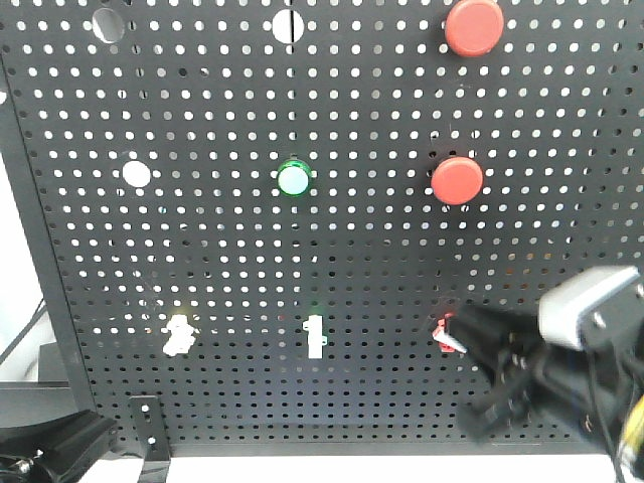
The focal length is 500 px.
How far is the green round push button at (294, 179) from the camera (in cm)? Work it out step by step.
Actual span ≈ 3.0 cm
Edges: (276, 179), (312, 179)
Span in pixels = 312 − 276 = 36 px
Distance = focal length × actual span ÷ span in pixels = 500 × 3.0 ÷ 36 = 41.7 cm
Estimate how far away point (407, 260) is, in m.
0.434
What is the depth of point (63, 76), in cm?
36.8
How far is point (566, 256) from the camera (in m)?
0.442
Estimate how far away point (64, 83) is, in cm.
36.9
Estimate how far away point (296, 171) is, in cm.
38.7
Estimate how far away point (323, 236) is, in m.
0.426
